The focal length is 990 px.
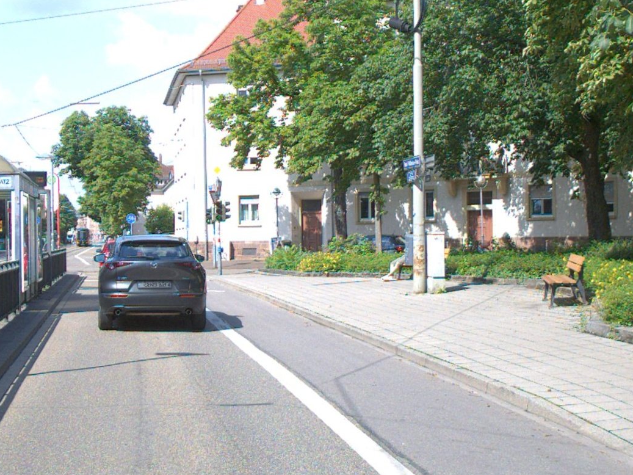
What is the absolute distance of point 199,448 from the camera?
23.9 ft

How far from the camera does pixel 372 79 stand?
31.0 meters

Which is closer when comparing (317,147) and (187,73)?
(317,147)

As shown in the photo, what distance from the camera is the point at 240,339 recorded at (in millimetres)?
14887

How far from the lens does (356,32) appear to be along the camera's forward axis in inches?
1405

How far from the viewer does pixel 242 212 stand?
182 ft

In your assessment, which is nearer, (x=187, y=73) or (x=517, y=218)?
(x=517, y=218)

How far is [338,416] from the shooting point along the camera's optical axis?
8.57 meters

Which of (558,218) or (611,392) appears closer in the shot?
(611,392)

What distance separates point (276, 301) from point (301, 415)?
14.5 meters

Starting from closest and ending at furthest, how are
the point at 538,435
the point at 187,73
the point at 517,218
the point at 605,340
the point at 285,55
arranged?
the point at 538,435 → the point at 605,340 → the point at 285,55 → the point at 517,218 → the point at 187,73

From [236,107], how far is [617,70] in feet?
112

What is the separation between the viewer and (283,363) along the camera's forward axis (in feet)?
39.3

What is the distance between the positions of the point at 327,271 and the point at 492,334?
58.9ft

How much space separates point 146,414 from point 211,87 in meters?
47.8

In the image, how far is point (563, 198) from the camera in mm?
47919

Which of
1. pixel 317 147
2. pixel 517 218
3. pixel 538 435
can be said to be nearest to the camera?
pixel 538 435

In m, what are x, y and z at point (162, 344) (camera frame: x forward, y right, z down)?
(13.95, -2.20, 1.46)

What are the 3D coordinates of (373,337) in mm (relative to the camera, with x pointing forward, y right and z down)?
(14628, 833, 1404)

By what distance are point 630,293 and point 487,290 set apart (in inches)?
360

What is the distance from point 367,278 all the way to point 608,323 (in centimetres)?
1657

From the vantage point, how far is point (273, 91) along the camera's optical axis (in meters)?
48.2

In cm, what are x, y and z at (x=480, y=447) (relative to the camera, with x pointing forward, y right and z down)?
(747, 123, 149)
